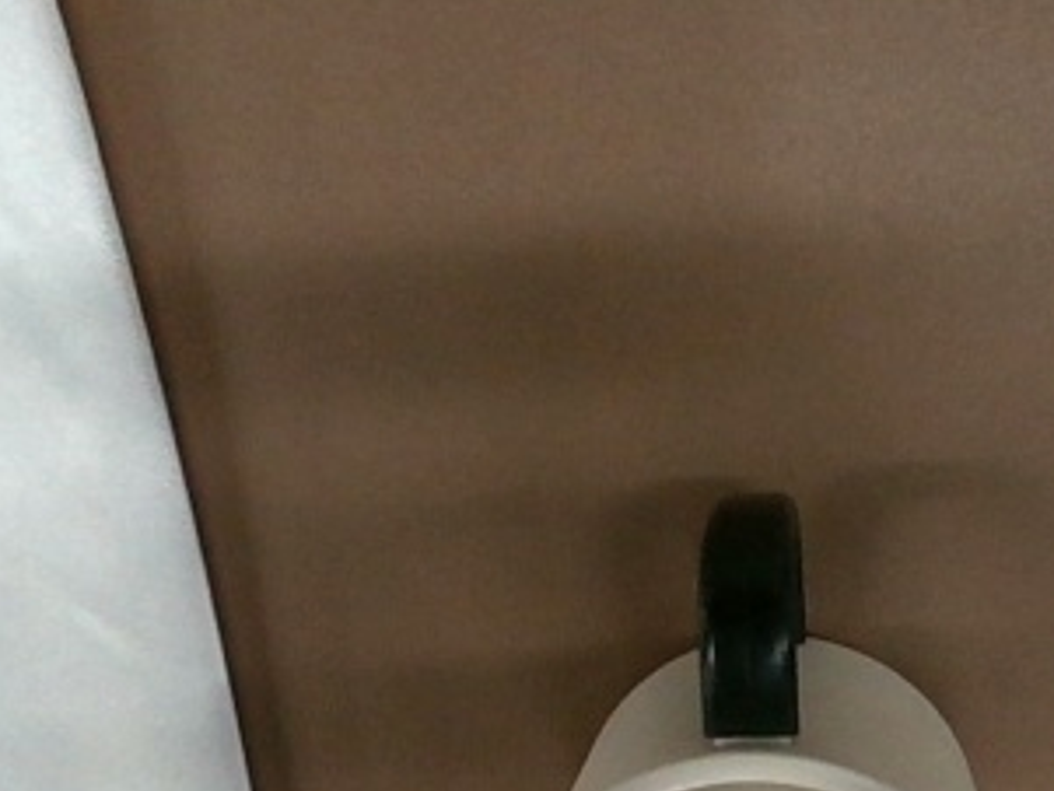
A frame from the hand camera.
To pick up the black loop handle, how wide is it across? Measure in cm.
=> 1.7 centimetres
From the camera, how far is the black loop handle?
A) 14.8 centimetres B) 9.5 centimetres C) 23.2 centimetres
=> C) 23.2 centimetres
